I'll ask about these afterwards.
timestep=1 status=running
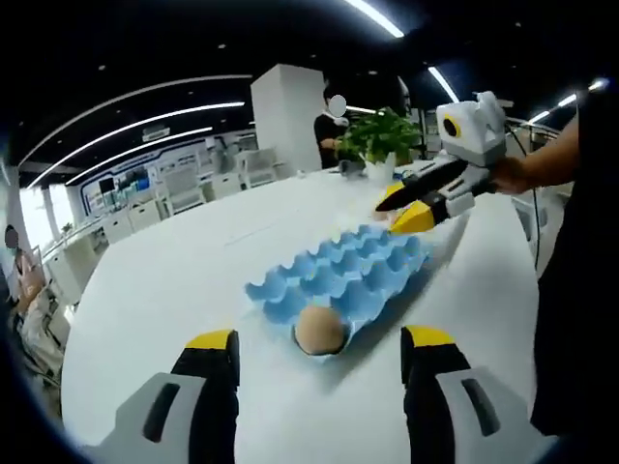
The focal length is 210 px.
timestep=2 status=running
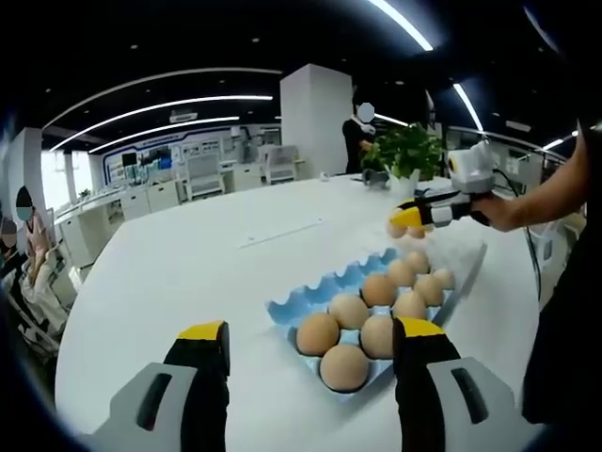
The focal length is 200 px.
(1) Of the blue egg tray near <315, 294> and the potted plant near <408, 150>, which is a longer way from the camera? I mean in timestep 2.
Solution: the potted plant
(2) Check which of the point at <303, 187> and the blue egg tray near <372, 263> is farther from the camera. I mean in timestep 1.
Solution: the point at <303, 187>
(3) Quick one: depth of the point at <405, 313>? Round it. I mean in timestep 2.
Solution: roughly 18 cm
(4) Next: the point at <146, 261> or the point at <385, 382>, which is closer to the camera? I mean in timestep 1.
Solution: the point at <385, 382>
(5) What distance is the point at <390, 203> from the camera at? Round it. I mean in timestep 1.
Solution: roughly 24 cm
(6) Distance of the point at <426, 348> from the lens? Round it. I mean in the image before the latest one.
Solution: roughly 7 cm
